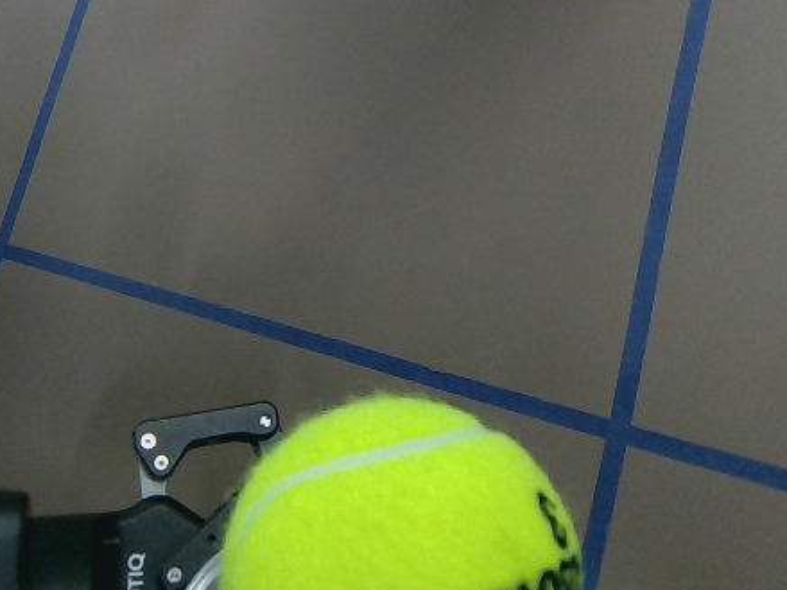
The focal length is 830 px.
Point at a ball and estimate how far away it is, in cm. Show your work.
Location: (393, 508)
Opposite edges: (235, 505), (563, 505)
Apparent size = 563 − 235 = 328 px
Physical size ≈ 5.4 cm
Distance = focal length × physical size / apparent size = 830 × 5.4 / 328 = 13.7 cm
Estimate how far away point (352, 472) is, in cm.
13.0
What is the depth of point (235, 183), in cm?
51.2
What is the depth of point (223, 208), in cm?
51.1
